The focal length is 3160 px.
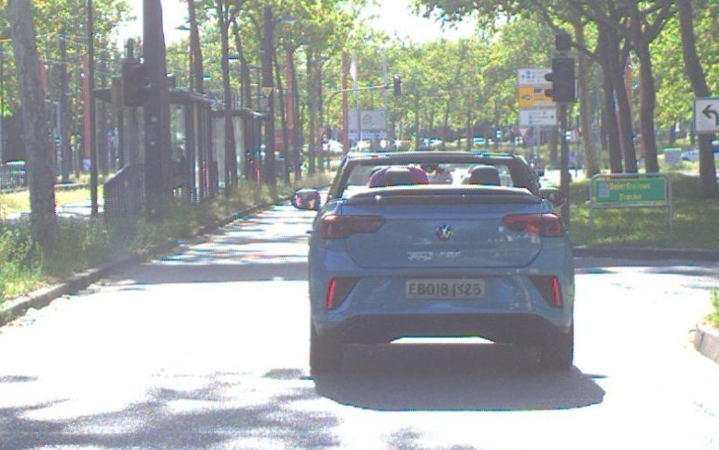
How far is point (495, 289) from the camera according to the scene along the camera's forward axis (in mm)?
20081

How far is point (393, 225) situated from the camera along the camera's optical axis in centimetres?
2007

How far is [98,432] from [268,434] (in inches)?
35.6

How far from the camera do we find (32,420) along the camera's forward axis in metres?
17.4

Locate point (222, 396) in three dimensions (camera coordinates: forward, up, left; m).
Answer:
(18.82, -1.02, 0.82)

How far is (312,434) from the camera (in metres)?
16.6

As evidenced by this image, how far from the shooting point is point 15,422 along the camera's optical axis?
17.3 metres

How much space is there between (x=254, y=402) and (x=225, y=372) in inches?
99.9

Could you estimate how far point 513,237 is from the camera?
2001 cm

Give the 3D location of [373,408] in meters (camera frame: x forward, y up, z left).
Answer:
(18.13, -1.05, -0.08)

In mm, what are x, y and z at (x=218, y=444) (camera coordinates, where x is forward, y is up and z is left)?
(16040, -1106, 712)

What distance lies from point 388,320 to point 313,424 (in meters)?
2.84

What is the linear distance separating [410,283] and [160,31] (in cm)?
3425

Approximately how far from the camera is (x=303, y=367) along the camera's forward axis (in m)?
21.3

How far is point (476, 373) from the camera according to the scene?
20603 mm

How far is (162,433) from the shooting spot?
1666 centimetres
